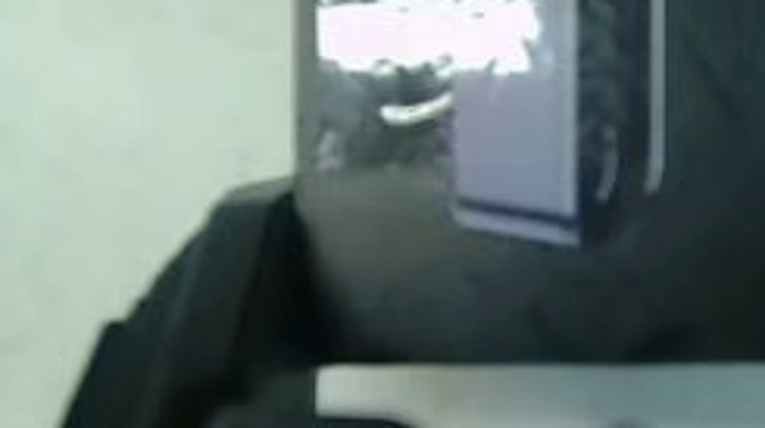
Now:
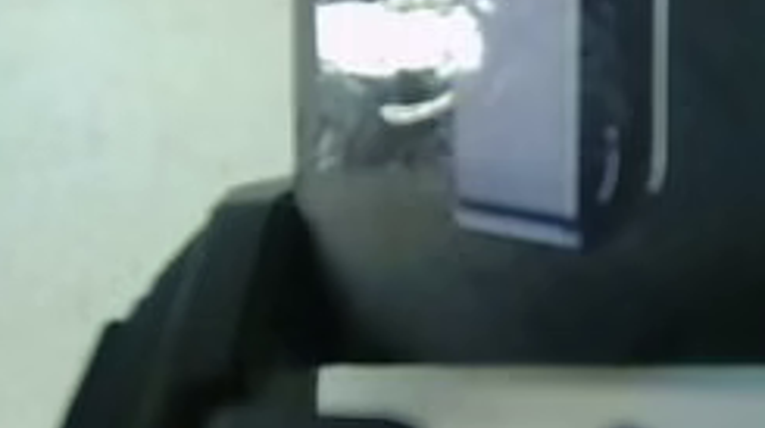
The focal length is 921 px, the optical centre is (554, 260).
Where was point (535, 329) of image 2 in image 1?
moved
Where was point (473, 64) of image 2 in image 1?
moved
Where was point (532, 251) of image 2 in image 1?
moved
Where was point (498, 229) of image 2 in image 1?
moved
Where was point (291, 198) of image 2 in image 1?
on the gripper
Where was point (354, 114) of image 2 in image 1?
moved
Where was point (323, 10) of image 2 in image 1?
moved
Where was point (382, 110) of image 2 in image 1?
moved
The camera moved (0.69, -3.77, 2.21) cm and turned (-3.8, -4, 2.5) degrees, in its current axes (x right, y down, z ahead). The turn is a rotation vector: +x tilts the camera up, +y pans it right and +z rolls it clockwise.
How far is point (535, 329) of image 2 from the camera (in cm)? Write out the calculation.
Same point in image 1: it moved, so can't triangulate
Estimated depth ≈ 9.8 cm
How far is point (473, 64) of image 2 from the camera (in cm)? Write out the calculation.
Same point in image 1: it moved, so can't triangulate
Estimated depth ≈ 9.7 cm
